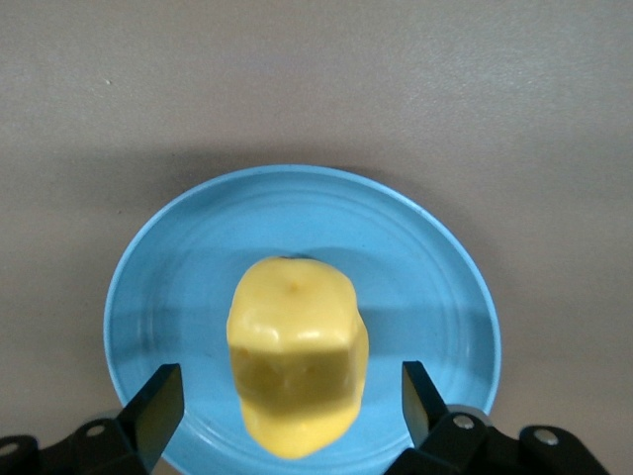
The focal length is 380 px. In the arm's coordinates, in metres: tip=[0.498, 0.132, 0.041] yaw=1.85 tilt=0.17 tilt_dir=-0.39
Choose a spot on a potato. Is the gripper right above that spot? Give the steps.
Potato: pixel (294, 340)
Where the gripper would land: (294, 374)
Offset right in the image ≈ 0.000 m
Offset up in the image ≈ 0.015 m
Image right, in the arm's axes = (cos(yaw), sin(yaw)) = (cos(1.85), sin(1.85)) = (-0.276, 0.961)
Image up, in the arm's axes = (-sin(yaw), cos(yaw)) = (-0.961, -0.276)
Move = offset right × image right + offset up × image up = 0.000 × (-0.276, 0.961) + 0.015 × (-0.961, -0.276) = (-0.014, -0.004) m
Goal = tip + move = (0.498, 0.132) + (-0.014, -0.004) = (0.484, 0.128) m
Distance to move = √((-0.014)² + (-0.004)²) = 0.015 m
Lined up (within 0.02 m)? 0.015 < 0.02, so yes
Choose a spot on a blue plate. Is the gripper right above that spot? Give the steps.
Blue plate: pixel (416, 258)
Where the gripper would land: (294, 374)
Offset right in the image ≈ 0.056 m
Offset up in the image ≈ 0.042 m
Image right, in the arm's axes = (cos(yaw), sin(yaw)) = (cos(1.85), sin(1.85)) = (-0.276, 0.961)
Image up, in the arm's axes = (-sin(yaw), cos(yaw)) = (-0.961, -0.276)
Move = offset right × image right + offset up × image up = 0.056 × (-0.276, 0.961) + 0.042 × (-0.961, -0.276) = (-0.056, 0.042) m
Goal = tip + move = (0.498, 0.132) + (-0.056, 0.042) = (0.442, 0.174) m
Distance to move = √((-0.056)² + 0.042²) = 0.070 m
Lined up (within 0.02 m)? 0.070 ≥ 0.02, so no
